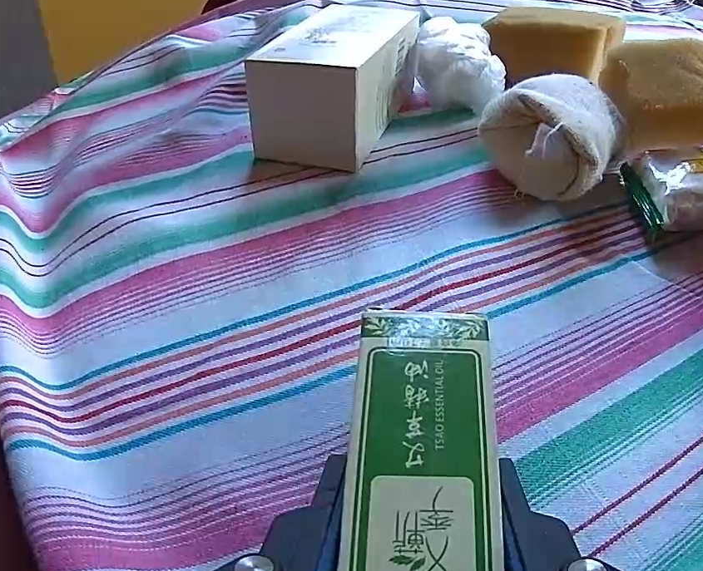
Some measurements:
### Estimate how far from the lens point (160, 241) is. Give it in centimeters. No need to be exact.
approx. 19 centimeters

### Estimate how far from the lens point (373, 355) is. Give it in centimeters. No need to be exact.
approx. 11 centimeters

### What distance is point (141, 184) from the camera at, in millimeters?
approx. 225 millimeters

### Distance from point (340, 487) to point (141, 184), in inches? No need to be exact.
approx. 7 inches

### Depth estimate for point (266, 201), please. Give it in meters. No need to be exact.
approx. 0.21 meters

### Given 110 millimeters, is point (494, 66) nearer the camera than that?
nope

